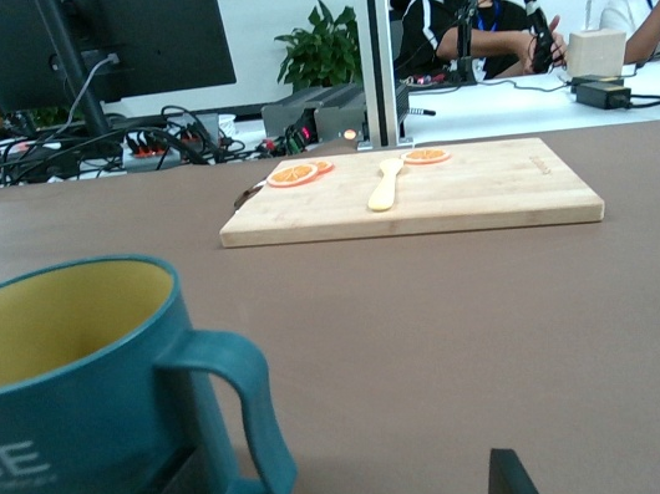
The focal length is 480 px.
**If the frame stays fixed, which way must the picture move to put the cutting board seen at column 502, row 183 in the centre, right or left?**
Left

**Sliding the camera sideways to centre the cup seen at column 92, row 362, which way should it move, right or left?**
Left

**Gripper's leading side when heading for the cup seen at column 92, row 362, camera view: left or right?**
Left

